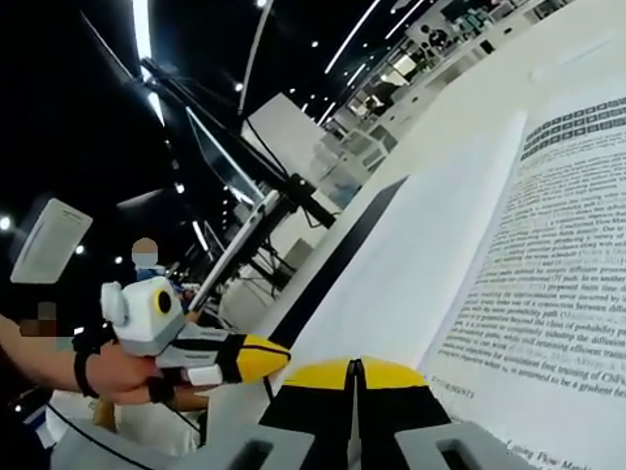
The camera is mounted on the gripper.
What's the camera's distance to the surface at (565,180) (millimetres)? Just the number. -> 94
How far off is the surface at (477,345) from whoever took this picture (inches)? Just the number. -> 3
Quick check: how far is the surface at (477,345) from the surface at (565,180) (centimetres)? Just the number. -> 10
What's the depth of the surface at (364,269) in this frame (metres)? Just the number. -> 0.26
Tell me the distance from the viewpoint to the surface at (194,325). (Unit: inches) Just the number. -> 11
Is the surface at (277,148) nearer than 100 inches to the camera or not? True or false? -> false
